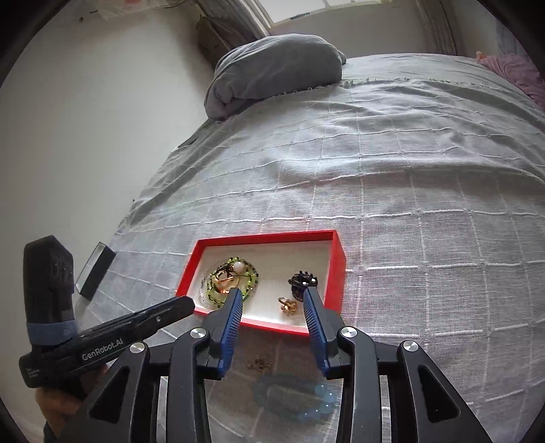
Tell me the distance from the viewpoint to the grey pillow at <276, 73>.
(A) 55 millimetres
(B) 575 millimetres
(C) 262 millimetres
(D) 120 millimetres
(B)
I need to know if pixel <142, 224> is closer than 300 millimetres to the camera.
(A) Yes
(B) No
(B)
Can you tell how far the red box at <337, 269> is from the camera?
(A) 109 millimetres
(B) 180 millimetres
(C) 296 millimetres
(B)
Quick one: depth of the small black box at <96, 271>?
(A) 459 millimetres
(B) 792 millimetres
(A)
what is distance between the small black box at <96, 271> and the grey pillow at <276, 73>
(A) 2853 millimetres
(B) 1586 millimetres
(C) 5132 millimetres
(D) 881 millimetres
(D)
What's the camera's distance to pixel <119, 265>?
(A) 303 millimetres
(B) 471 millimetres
(B)
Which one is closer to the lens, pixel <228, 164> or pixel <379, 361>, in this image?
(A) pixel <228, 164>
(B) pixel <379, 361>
(B)
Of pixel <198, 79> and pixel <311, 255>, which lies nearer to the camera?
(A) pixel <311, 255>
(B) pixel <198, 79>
(A)
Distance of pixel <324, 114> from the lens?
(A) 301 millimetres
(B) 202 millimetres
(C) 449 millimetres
(C)
